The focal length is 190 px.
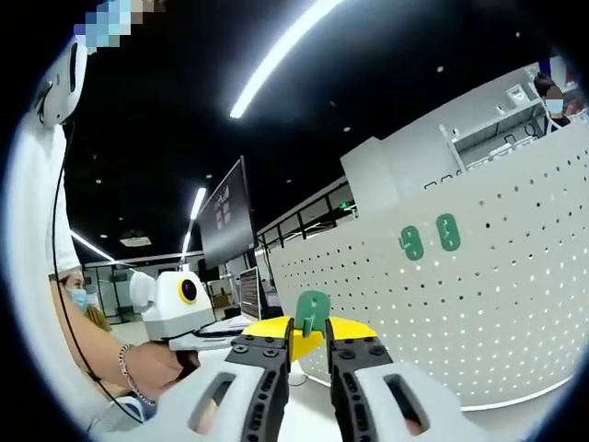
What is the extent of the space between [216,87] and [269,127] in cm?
96.1

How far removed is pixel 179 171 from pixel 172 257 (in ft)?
12.902

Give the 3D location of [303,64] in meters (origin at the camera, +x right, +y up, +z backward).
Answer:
(-0.026, 1.620, -1.456)

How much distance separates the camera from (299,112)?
7.039 ft

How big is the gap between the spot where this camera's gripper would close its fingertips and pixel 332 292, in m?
0.226

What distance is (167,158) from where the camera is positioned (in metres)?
2.096

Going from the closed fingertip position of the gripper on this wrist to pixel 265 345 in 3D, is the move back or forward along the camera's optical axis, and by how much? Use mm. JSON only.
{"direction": "back", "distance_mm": 58}

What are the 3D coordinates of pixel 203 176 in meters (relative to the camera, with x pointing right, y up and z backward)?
(-1.655, 0.812, -2.781)

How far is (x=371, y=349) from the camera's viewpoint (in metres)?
0.069

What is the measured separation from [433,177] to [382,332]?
2618mm

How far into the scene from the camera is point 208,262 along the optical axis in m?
0.966

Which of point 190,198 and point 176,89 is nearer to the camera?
point 176,89

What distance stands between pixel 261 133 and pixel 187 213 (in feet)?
8.467

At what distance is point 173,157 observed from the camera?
6.939ft

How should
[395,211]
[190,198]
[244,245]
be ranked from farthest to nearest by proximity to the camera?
[190,198] > [244,245] > [395,211]

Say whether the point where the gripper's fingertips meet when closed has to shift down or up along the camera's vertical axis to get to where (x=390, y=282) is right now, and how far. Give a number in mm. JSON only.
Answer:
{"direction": "down", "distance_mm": 24}

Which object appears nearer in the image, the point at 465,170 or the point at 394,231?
the point at 394,231

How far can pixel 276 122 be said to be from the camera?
223.5 cm

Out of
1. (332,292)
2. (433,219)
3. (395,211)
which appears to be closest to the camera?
(433,219)

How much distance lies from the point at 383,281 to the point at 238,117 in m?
2.014

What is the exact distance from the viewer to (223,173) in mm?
2892

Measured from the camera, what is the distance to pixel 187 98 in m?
1.390

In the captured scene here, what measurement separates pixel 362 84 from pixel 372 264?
7.733 ft

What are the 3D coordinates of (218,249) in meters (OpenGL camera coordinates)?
(-0.412, -0.107, -0.852)

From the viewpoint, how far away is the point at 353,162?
9.590ft

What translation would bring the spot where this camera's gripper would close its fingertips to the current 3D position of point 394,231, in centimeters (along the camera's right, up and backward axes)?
(10.8, 4.8, -11.7)

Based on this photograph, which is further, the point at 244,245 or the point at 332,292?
the point at 244,245
